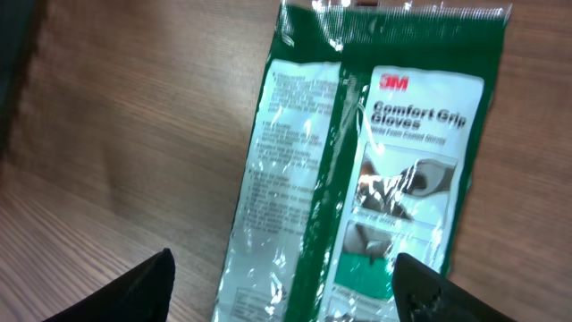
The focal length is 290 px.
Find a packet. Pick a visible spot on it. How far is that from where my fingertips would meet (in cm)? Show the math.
Where the fingertips would meet: at (282, 266), depth ≈ 9.5 cm
Packet: at (380, 72), depth ≈ 17.6 cm
Forward = object depth - fingertip depth = 17.6 - 9.5 = 8.1 cm
Right of the fingertips ≈ 5.9 cm
Down from the fingertips ≈ -8.8 cm
Distance = √(forward² + right² + down²) = √(8.1² + 5.9² + (-8.8)²) = 13.3 cm
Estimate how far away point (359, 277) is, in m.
0.169
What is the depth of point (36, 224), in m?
0.290
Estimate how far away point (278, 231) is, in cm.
18.9
